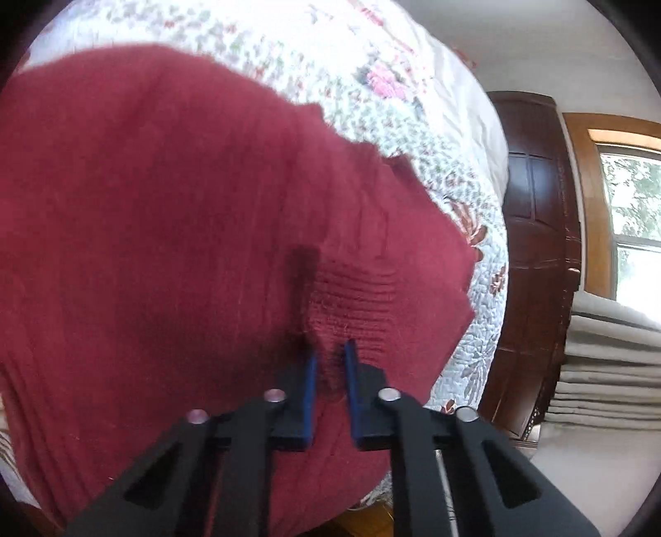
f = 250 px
Depth of the point at (526, 274) from the viewer?
Answer: 78.3 cm
Distance from camera to the point at (388, 95) minus distance to the point at (358, 94): what is it?
Answer: 18.4 cm
how far between the point at (526, 274) and the point at (290, 337)
Answer: 103.8 cm
What's the range from the camera to the point at (290, 337)?
Answer: 11.9 cm
Is the point at (186, 299) further away from the camera than the point at (306, 274)?
Answer: No
